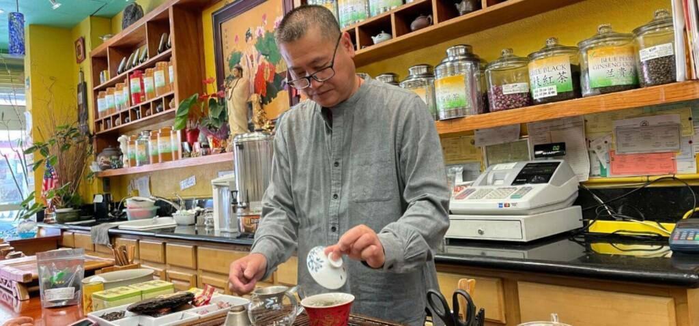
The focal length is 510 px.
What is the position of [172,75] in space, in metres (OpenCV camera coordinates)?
(-1.36, -0.67, 3.91)

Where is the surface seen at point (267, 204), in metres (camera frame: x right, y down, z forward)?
(-0.22, 0.11, 1.37)

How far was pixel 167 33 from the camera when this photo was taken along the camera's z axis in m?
4.24

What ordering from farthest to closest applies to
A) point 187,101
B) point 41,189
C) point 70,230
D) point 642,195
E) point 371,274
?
point 41,189
point 70,230
point 187,101
point 642,195
point 371,274

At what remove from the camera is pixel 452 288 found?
166 centimetres

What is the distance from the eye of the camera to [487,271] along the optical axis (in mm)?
1533

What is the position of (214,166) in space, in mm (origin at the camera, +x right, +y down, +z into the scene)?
(-1040, 24, 3904)

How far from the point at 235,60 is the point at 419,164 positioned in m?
2.78

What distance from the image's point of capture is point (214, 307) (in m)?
1.19

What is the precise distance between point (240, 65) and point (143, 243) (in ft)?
4.48

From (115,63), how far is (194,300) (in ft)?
13.8

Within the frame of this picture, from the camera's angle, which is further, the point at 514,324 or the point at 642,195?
the point at 642,195

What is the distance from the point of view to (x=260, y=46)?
3396 mm

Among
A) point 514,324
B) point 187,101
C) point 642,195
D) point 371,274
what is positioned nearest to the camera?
point 371,274

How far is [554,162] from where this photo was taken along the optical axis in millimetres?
1830

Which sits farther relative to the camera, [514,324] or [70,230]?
[70,230]

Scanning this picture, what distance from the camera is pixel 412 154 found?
1.17 m

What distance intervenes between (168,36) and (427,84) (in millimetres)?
2744

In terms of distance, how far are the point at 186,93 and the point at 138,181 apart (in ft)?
4.91

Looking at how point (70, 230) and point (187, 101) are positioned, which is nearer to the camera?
point (187, 101)

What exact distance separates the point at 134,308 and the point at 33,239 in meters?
3.71

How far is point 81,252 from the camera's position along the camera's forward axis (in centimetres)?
158

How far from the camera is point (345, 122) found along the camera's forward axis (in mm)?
1268
